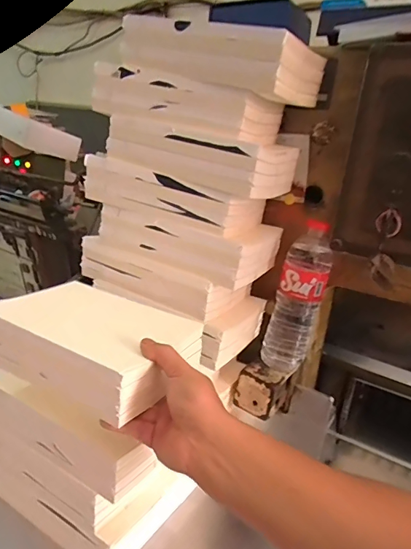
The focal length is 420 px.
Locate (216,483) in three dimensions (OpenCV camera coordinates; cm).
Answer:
(0.9, 17.6, 35.3)

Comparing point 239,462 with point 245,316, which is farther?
point 245,316

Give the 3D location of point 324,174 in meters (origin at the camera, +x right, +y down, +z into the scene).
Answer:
(0.166, -0.138, 0.582)

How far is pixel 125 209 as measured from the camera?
56.2 centimetres

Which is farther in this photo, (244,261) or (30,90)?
(30,90)

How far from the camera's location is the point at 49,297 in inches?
20.93

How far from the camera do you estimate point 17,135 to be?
4.905ft

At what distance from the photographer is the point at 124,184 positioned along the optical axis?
1.814ft

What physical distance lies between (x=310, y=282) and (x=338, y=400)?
0.338m

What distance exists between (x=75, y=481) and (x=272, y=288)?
1.206 ft

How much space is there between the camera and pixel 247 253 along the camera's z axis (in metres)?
0.512

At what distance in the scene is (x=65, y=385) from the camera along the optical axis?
43.5cm

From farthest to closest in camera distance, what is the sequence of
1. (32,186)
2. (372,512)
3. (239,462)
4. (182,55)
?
1. (32,186)
2. (182,55)
3. (239,462)
4. (372,512)

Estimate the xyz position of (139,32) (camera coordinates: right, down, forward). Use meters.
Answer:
(-0.079, -0.289, 0.501)

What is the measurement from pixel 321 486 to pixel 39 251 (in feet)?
4.066

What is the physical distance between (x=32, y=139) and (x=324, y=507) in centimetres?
153.4

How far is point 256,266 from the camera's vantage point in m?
0.558

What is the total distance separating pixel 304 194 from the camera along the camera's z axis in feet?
2.037

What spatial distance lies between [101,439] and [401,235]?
0.418 metres

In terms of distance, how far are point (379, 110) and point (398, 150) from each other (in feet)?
0.177

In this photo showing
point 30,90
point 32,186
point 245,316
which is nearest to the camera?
point 245,316

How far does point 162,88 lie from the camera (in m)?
0.509

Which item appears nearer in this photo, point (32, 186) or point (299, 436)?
point (299, 436)
